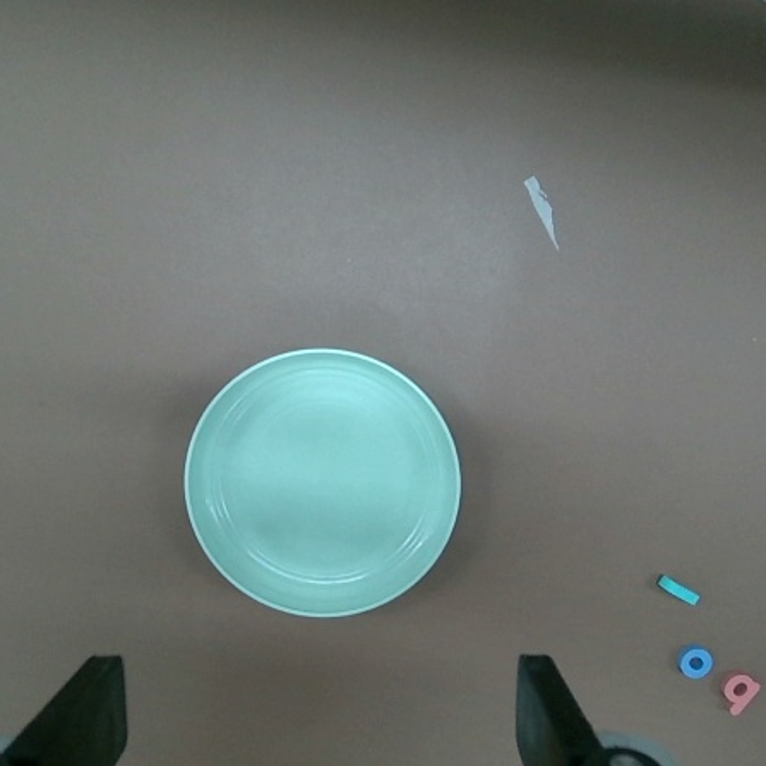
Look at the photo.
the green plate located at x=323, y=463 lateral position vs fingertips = Left by 2.2 centimetres.
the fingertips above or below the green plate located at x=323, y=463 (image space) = Below.
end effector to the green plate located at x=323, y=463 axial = 33.4 centimetres.
